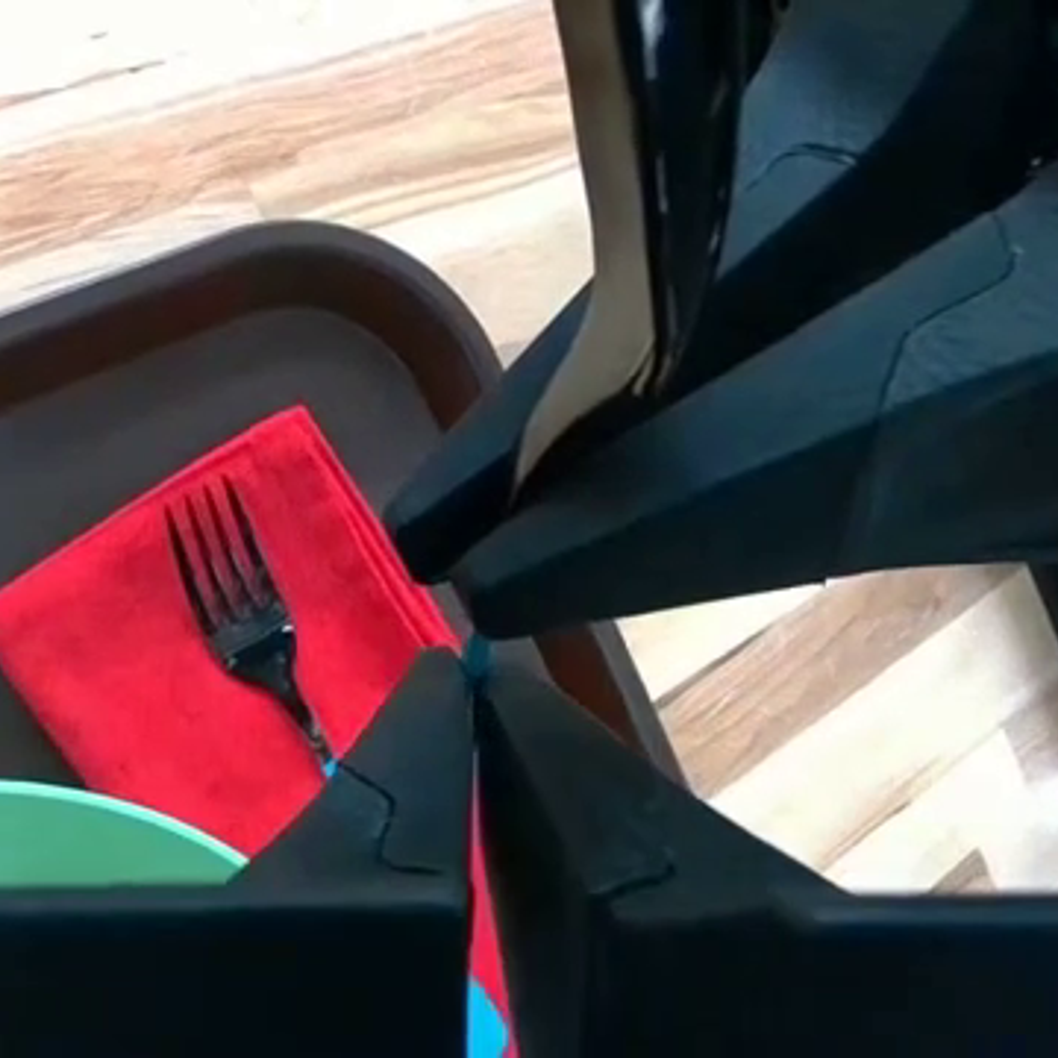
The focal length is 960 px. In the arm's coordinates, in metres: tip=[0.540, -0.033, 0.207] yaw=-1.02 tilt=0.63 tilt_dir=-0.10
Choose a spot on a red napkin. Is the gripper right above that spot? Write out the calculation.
Red napkin: at (142, 662)
Spot straight below the gripper: (176, 685)
Error right in the picture ≈ -0.010 m
Error up in the picture ≈ 0.006 m
Picture right, in the arm's axes = (cos(yaw), sin(yaw)) = (cos(-1.02), sin(-1.02)) = (0.523, -0.852)
Picture up, in the arm's axes = (-sin(yaw), cos(yaw)) = (0.852, 0.523)
Move = error right × picture right + error up × picture up = -0.010 × (0.523, -0.852) + 0.006 × (0.852, 0.523) = (0.000, 0.012) m
New position = tip + move = (0.540, -0.033) + (0.000, 0.012) = (0.540, -0.021) m
Length of the move = √(0.000² + 0.012²) = 0.012 m
Lined up (within 0.02 m)? 0.012 < 0.02, so yes
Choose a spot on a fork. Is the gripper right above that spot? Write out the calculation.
Fork: at (236, 601)
Spot straight below the gripper: (176, 685)
Error right in the picture ≈ 0.016 m
Error up in the picture ≈ 0.024 m
Picture right, in the arm's axes = (cos(yaw), sin(yaw)) = (cos(-1.02), sin(-1.02)) = (0.523, -0.852)
Picture up, in the arm's axes = (-sin(yaw), cos(yaw)) = (0.852, 0.523)
Move = error right × picture right + error up × picture up = 0.016 × (0.523, -0.852) + 0.024 × (0.852, 0.523) = (0.029, -0.001) m
New position = tip + move = (0.540, -0.033) + (0.029, -0.001) = (0.569, -0.034) m
Length of the move = √(0.029² + (-0.001)²) = 0.029 m
Lined up (within 0.02 m)? 0.029 ≥ 0.02, so no
